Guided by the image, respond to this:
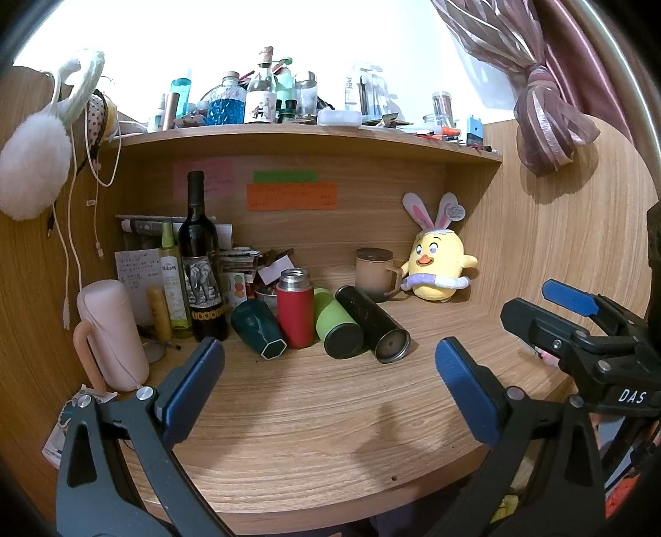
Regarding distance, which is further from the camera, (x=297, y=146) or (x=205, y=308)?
(x=297, y=146)

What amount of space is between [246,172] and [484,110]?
63.1 centimetres

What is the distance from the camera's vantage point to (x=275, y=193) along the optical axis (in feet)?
1.816

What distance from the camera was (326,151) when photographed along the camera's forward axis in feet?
1.648

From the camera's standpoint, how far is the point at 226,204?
0.531 m

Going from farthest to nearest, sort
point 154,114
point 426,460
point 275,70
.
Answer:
point 275,70, point 154,114, point 426,460

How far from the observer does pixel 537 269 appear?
37.9 centimetres

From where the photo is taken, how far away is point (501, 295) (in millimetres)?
479

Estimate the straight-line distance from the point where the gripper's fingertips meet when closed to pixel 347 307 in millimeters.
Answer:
346

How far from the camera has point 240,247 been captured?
20.18 inches

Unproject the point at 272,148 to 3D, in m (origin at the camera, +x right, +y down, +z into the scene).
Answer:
(-0.112, -0.233, 0.448)

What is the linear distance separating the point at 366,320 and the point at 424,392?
0.154 meters

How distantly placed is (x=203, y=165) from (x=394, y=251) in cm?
52.9

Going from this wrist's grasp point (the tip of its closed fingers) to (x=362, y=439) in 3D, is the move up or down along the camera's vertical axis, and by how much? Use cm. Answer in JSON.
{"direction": "down", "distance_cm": 15.7}

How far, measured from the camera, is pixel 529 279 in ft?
1.314

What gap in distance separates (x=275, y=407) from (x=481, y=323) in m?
0.455

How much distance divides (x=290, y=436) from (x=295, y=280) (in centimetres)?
22.7

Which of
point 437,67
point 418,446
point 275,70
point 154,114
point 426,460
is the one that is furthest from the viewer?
point 437,67

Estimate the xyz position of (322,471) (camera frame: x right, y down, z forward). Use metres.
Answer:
(-0.008, 0.203, 0.194)

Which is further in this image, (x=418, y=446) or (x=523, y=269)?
(x=523, y=269)

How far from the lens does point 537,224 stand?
370mm

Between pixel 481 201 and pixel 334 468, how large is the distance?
1.973 feet

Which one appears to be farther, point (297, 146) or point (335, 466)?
point (297, 146)

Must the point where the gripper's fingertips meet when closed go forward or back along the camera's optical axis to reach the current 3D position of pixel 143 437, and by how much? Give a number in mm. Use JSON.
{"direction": "back", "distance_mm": 86}

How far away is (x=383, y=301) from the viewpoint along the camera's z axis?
0.604m

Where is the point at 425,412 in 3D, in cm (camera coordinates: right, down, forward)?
(12.0, 18.3, 26.7)

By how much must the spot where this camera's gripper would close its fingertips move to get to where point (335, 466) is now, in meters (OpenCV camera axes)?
(0.005, 0.167, 0.068)
